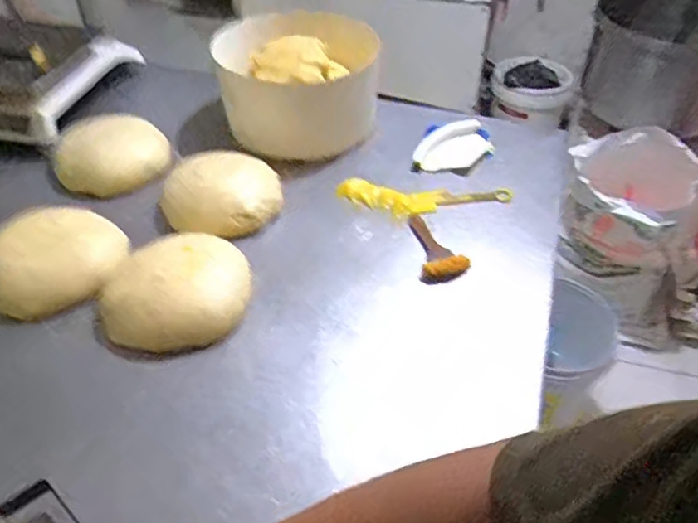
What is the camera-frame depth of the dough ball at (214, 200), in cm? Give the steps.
Edge pixels: (160, 196), (284, 195)
Actual size across the line of sight ≈ 18.7 cm
Size in the image = sqrt((284 - 160)^2 + (196 - 195)^2) = 124 px
Focal length ≈ 590 px
Distance from the camera = focal length * actual size / size in the image = 590 * 18.7 / 124 = 89.0 cm
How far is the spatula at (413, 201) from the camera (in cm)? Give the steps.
Edge pixels: (335, 188), (511, 201)
Actual size across the line of sight ≈ 27.9 cm
Size in the image = sqrt((511 - 335)^2 + (201 - 188)^2) = 176 px
Distance from the camera = focal length * actual size / size in the image = 590 * 27.9 / 176 = 93.5 cm
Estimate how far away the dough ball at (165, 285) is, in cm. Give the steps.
Edge pixels: (98, 295), (251, 294)
Actual size across the line of sight ≈ 19.8 cm
Size in the image = sqrt((251 - 98)^2 + (295 - 294)^2) = 153 px
Distance from the camera = focal length * actual size / size in the image = 590 * 19.8 / 153 = 76.4 cm
